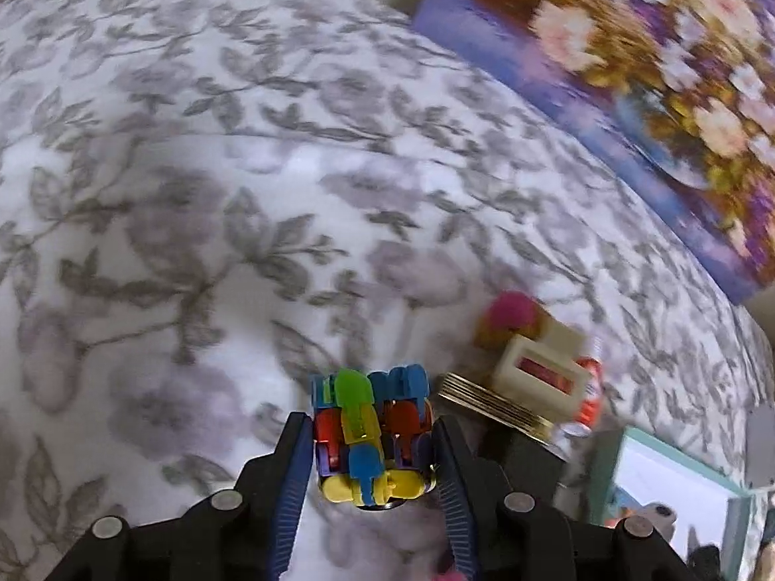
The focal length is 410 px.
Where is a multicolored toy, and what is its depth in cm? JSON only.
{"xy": [373, 422], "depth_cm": 11.1}
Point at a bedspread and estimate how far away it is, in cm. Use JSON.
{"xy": [189, 180], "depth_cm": 23.3}
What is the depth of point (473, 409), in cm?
21.9
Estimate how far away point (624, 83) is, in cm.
31.9
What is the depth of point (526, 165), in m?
0.337
